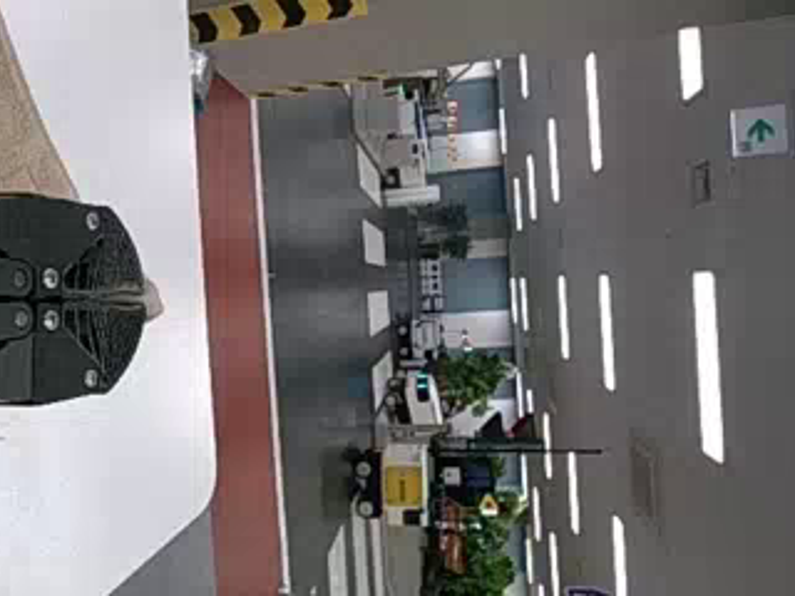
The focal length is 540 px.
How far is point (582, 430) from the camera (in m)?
7.503
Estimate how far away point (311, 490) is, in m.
3.879
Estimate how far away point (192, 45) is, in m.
2.282
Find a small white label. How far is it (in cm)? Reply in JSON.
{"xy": [758, 122], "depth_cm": 254.1}
